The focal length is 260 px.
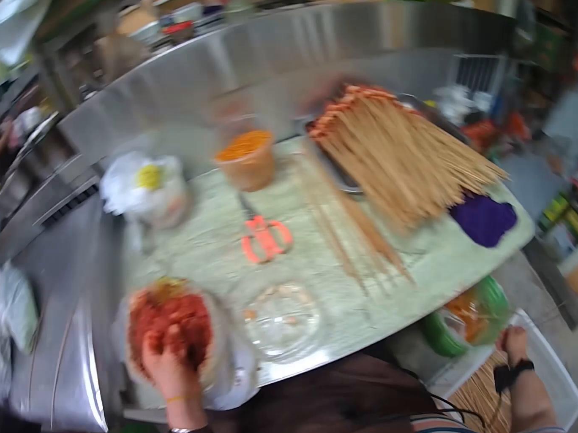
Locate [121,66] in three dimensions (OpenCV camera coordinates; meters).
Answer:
(-0.422, -0.365, 0.460)

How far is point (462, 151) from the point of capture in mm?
497

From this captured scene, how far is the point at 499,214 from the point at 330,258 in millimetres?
373

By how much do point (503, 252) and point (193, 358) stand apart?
0.63m

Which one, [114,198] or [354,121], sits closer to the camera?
[114,198]

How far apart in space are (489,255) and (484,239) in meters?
0.04

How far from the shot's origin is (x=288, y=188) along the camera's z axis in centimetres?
59.2

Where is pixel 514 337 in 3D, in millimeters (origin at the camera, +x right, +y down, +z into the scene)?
(532, 295, 393)

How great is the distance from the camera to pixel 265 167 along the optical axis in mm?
575

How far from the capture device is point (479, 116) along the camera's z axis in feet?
3.06

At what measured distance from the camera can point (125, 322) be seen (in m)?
0.40

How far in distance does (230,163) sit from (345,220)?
272mm

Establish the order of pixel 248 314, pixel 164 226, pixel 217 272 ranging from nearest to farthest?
pixel 248 314 < pixel 217 272 < pixel 164 226

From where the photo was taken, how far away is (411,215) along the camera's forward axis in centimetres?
41.4

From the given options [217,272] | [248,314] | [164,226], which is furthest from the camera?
[164,226]

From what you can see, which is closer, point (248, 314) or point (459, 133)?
point (248, 314)

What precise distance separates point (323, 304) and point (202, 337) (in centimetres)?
22.1

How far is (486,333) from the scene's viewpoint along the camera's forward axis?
1.889 feet

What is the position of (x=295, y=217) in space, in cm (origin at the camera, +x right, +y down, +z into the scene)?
(1.4, 0.2, 54.0)

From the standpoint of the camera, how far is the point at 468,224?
0.44 meters

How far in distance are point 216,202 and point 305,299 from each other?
12.61 inches

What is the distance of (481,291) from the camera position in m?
0.66
